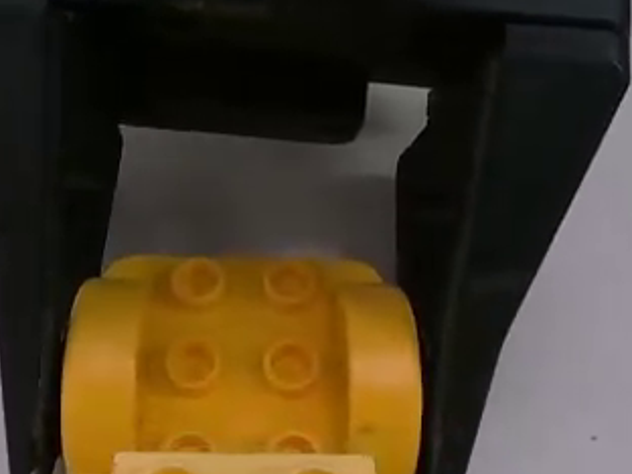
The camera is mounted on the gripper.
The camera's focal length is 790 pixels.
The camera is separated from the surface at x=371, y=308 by 0.13 m.
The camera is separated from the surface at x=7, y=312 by 0.12 m.
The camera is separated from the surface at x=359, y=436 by 0.12 m.
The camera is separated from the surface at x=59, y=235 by 0.12 m.
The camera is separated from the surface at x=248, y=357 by 0.13 m.
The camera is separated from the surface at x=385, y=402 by 0.12 m.
